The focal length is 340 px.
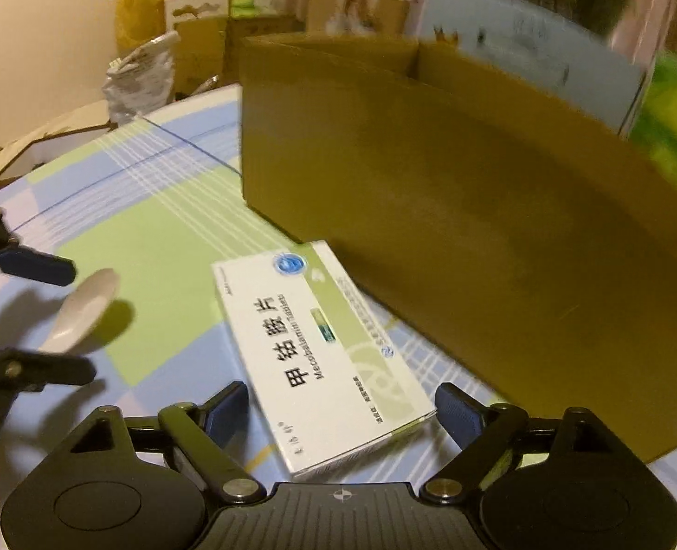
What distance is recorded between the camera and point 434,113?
4.83 inches

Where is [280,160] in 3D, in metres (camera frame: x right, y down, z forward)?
(-0.035, -0.070, 0.201)

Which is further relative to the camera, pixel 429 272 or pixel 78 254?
pixel 78 254

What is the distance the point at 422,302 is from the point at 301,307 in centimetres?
6.4

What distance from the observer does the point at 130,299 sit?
0.18m

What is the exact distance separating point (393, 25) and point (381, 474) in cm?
47.4

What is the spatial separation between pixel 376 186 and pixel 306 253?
0.06 m

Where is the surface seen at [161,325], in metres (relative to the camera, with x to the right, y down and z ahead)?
(-0.098, 0.026, 0.172)

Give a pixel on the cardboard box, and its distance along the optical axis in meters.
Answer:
[482, 225], 0.133 meters

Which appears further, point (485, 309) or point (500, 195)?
point (485, 309)

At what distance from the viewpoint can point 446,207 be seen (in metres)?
0.14

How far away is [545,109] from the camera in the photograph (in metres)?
0.24

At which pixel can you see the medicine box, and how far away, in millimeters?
[320, 350], 150 millimeters

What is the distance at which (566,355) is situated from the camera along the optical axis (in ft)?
0.43

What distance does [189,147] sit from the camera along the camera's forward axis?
312mm

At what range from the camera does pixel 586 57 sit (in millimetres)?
238

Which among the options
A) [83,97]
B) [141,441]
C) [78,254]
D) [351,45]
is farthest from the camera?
[83,97]

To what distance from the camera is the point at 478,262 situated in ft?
0.47

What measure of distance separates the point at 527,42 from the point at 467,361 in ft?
1.15
